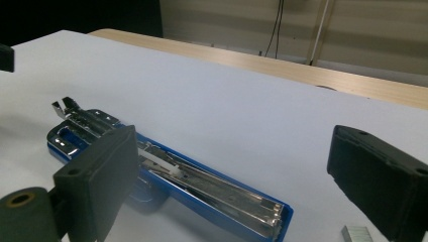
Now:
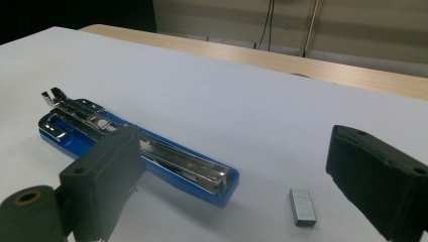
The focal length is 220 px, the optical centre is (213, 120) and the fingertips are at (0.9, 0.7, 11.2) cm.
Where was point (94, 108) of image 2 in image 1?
[109, 120]
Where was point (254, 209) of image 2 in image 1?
out of view
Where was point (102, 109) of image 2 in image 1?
[117, 122]
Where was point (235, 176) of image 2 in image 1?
[288, 214]
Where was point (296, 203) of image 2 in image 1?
out of view
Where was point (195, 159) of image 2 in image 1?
[237, 191]
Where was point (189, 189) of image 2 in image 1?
[230, 226]
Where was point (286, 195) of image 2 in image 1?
[338, 232]
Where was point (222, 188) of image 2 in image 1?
[275, 229]
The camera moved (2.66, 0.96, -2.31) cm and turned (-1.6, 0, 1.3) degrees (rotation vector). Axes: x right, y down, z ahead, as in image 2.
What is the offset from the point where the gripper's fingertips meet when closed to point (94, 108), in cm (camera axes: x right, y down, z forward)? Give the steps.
In image 1: (109, 120)
Lens distortion: small
Corrected for the turn = (109, 120) rotated by (1.6, 0, -1.3) degrees = (109, 116)
Shift in x = 109 − 94 = 15 px
Pixels from centre = 109 − 213 = -104 px
Depth = (focal length × move right − pixels from centre × move ahead) ÷ shift = (220 × 2.66 − (-104) × (-2.31)) ÷ 15 = (585.2 − 240.24) ÷ 15 = 344.96 ÷ 15 = 23.0 cm
Right of the camera ≈ -12.6 cm
Down from the camera ≈ -1.3 cm
From the fingertips = (right, down, depth) − fingertips = (-12.6, -1.3, 23.0) − (0.9, 0.7, 11.2) = (-13.5, -2.0, 11.8) cm
Between the fingers? no
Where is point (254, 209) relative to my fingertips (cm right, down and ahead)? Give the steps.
In image 1: out of view, so can't triangulate
Estimated depth ≈ 15.8 cm
Right of the camera = (x − centre x) × depth ÷ focal length = (254 − 213) × 15.8 ÷ 220 = 2.9 cm
Down from the camera = (y − centre y) × depth ÷ focal length = (209 − 120) × 15.8 ÷ 220 = 6.4 cm
From the fingertips = (right, down, depth) − fingertips = (2.9, 6.4, 15.8) − (0.9, 0.7, 11.2) = (2.0, 5.7, 4.6) cm
Between the fingers? no
